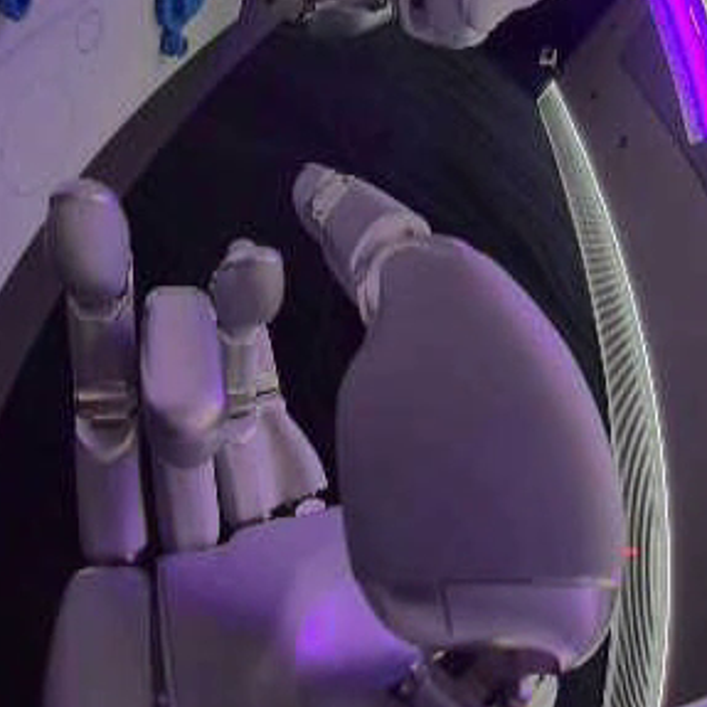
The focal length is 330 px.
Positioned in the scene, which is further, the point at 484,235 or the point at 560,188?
the point at 560,188

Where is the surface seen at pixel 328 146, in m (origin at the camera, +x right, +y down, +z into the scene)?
(-0.078, -0.567, 1.047)

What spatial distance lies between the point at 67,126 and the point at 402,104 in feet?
4.72

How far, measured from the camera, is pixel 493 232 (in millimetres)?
1280

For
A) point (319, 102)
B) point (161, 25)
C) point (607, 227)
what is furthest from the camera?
point (607, 227)

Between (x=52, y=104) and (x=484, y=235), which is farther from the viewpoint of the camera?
(x=484, y=235)

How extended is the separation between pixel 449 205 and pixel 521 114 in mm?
1309

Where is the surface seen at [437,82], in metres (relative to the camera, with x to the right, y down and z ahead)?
(0.466, -1.135, 1.500)

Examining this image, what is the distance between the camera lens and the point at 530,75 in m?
2.13

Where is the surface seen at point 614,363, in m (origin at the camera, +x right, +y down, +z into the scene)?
(1.224, 0.059, 1.298)

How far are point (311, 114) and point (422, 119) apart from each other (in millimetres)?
549

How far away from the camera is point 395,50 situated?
56.95 inches

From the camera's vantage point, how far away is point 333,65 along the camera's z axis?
120.2 centimetres

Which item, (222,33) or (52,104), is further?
(222,33)

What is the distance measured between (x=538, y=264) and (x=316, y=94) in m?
1.11

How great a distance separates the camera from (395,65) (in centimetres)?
139.3

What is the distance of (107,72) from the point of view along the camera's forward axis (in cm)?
16.3

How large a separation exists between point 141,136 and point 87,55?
141 millimetres

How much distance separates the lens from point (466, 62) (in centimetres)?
176.8

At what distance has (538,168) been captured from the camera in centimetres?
169.0

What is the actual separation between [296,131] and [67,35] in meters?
1.01

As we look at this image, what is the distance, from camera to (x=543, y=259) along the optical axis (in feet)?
4.57

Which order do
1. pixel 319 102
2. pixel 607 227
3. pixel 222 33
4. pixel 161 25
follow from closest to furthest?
pixel 161 25 → pixel 222 33 → pixel 319 102 → pixel 607 227
